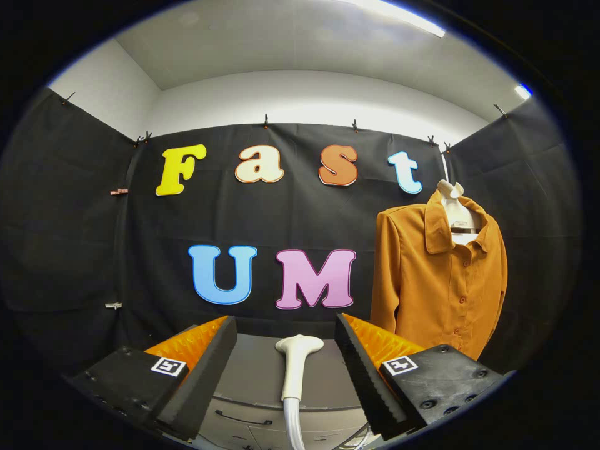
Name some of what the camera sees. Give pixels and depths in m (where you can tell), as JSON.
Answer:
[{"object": "white hanger", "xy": [455, 212]}, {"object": "orange shirt", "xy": [439, 281], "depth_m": 0.359}, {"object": "white steamer", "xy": [295, 362], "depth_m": 0.327}]

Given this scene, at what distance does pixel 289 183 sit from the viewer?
0.955 metres

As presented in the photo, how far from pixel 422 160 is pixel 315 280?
3.312 feet

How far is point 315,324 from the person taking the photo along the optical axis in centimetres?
84.3

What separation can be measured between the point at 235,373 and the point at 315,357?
0.631 feet

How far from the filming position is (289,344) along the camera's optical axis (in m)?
0.408

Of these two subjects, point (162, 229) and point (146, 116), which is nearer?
point (162, 229)

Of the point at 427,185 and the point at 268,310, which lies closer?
the point at 268,310

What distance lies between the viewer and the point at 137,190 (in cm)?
88.6

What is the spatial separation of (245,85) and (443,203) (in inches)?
57.53

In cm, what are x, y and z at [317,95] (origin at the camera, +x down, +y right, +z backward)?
(-98.9, 13.3, -109.6)

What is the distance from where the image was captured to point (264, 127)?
99.8 centimetres

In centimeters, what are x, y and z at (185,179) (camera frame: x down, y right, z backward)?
(-27.9, -58.1, -91.4)

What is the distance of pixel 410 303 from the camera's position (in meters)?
0.351

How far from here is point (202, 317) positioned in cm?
83.3

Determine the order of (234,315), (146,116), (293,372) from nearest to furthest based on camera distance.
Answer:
1. (293,372)
2. (234,315)
3. (146,116)

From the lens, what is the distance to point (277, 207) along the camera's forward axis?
93.4 centimetres

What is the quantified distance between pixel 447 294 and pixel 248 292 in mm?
786
